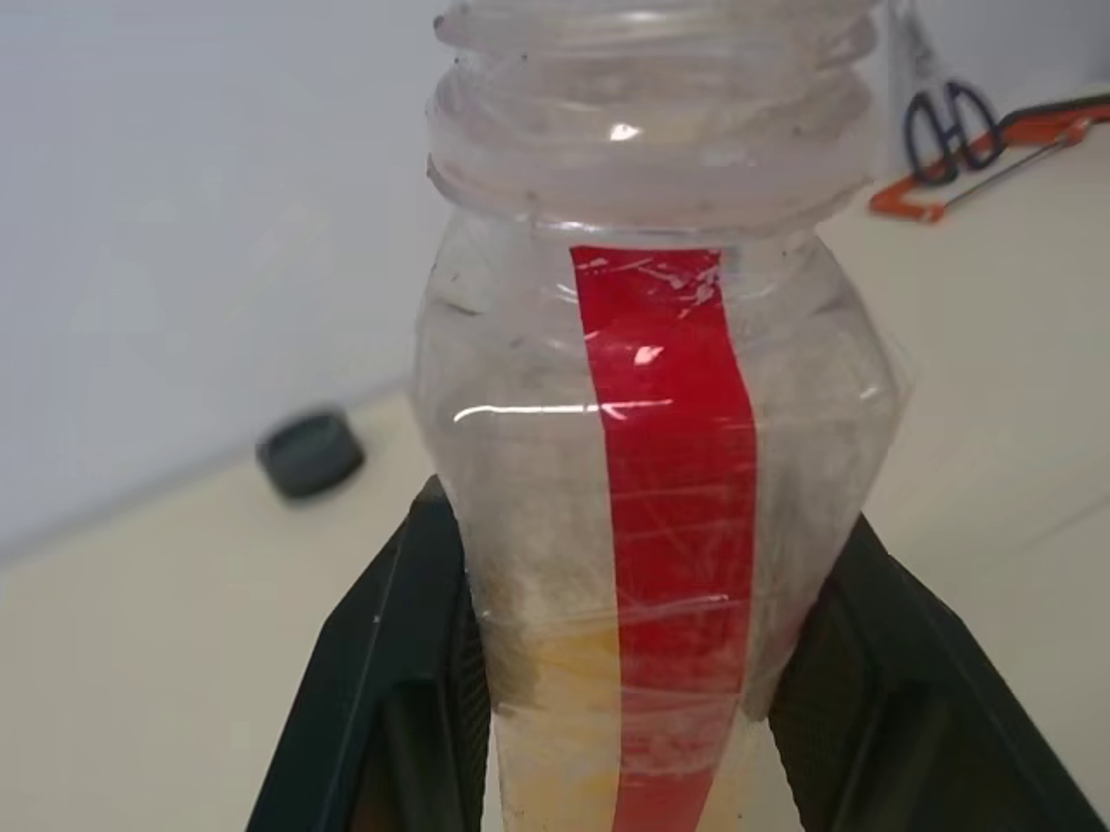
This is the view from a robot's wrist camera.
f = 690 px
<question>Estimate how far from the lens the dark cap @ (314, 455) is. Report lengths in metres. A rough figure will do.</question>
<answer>Somewhere near 0.42 metres.</answer>
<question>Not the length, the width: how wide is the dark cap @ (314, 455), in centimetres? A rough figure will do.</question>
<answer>Around 6 centimetres, I'd say.</answer>
